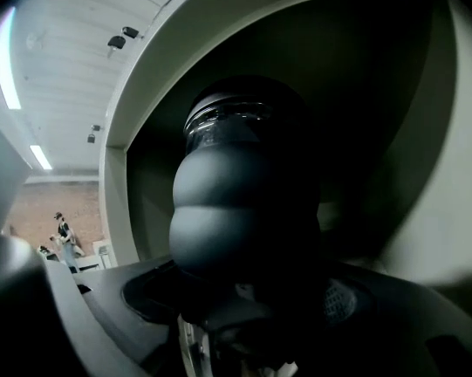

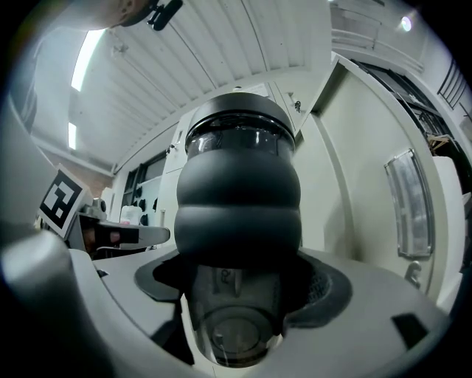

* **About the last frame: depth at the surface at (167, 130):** 167.7 centimeters
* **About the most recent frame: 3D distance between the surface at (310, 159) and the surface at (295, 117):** 23.7 centimeters
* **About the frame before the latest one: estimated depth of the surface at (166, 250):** 15.2 centimeters
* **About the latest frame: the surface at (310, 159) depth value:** 20.2 centimeters
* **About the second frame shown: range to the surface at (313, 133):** 17.2 centimeters
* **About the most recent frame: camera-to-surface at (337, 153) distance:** 13.2 centimeters
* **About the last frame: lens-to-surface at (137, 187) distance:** 227.1 centimeters
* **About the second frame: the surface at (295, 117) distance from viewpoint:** 32.8 centimeters
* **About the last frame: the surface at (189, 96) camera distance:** 139.8 centimeters
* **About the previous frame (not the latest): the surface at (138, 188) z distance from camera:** 13.9 centimeters
